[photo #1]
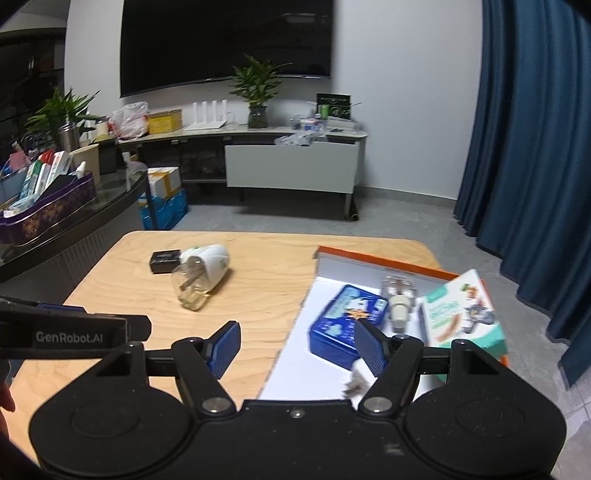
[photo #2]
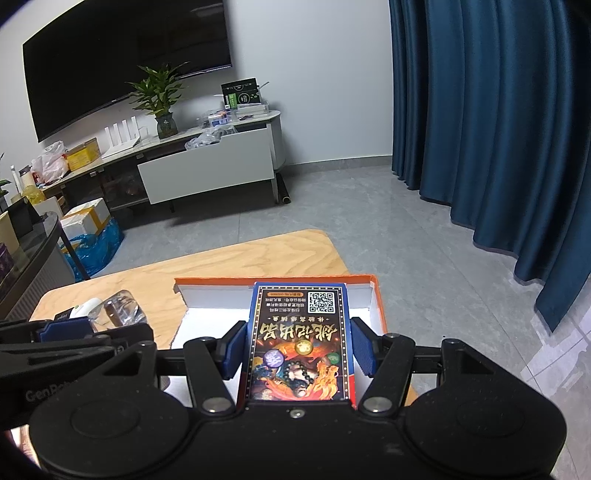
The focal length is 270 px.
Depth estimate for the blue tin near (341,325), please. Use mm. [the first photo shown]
Somewhere near 264 millimeters.
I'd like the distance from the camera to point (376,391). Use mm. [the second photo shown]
Somewhere near 63 millimeters.
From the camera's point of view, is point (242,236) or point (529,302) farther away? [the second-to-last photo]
Farther: point (529,302)
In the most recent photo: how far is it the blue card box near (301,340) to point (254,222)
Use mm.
About 1180 millimeters, straight-line.
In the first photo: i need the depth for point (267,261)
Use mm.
413 millimeters, roughly.
